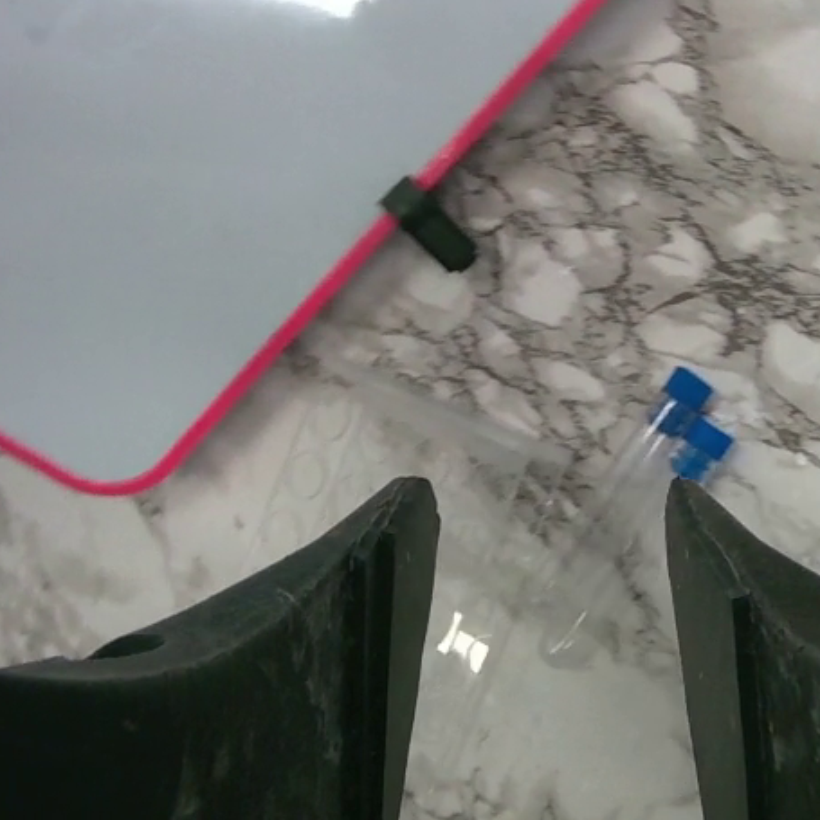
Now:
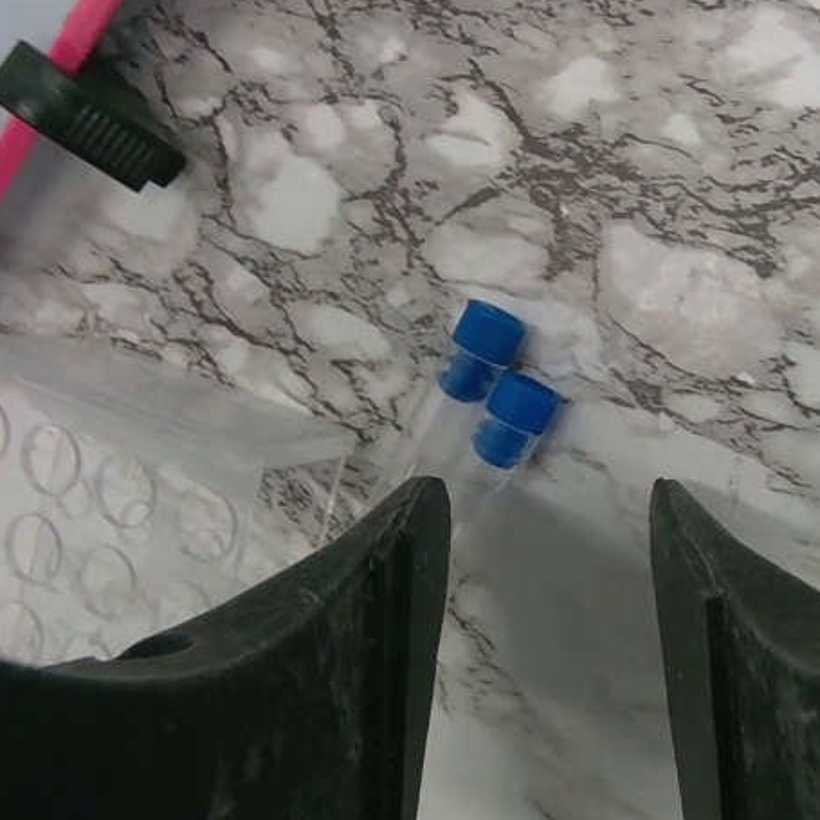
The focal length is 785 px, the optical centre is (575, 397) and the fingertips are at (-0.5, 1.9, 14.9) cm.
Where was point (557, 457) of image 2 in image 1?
[722, 479]
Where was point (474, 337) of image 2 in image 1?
[683, 392]
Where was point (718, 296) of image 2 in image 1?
out of view
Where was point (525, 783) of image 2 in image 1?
[674, 723]
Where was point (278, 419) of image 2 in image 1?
[514, 438]
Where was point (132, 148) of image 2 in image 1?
[457, 243]
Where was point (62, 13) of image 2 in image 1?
[426, 159]
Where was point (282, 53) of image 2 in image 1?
[550, 193]
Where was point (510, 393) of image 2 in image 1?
[700, 431]
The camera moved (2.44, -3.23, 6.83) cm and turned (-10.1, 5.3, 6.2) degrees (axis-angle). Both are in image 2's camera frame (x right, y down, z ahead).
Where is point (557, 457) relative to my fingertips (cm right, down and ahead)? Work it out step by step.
In image 1: (722, 479)
Lens distortion: small
With the camera's turn undone = (722, 479) rotated by (10.1, -5.3, -6.2) degrees = (648, 328)
Shift in y = 328 − 457 = -129 px
Pixels from centre = 328 − 397 = -69 px
Depth = (focal length × move down − pixels from centre × move ahead) ÷ shift = (785 × (-3.23) − (-69) × 6.83) ÷ (-129) = (-2535.55 − (-471.27)) ÷ (-129) = -2064.28 ÷ (-129) = 16.0 cm
Right of the camera = (x − centre x) × depth ÷ focal length = (557 − 575) × 16.0 ÷ 785 = -0.4 cm
Down from the camera = (y − centre y) × depth ÷ focal length = (457 − 397) × 16.0 ÷ 785 = 1.2 cm
Offset = (right, down, depth) − fingertips = (-0.4, 1.2, 16.0) − (-0.5, 1.9, 14.9) = (0.1, -0.7, 1.1) cm
Is that point where the fingertips would close? maybe
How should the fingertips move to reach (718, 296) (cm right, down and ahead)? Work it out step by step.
In image 1: out of view, so can't triangulate
Estimated depth ≈ 15.1 cm
Right of the camera = (x − centre x) × depth ÷ focal length = (718 − 575) × 15.1 ÷ 785 = 2.8 cm
Down from the camera = (y − centre y) × depth ÷ focal length = (296 − 397) × 15.1 ÷ 785 = -1.9 cm
Offset = (right, down, depth) − fingertips = (2.8, -1.9, 15.1) − (-0.5, 1.9, 14.9) = (3.3, -3.8, 0.2) cm
Is that point where the fingertips would close? no
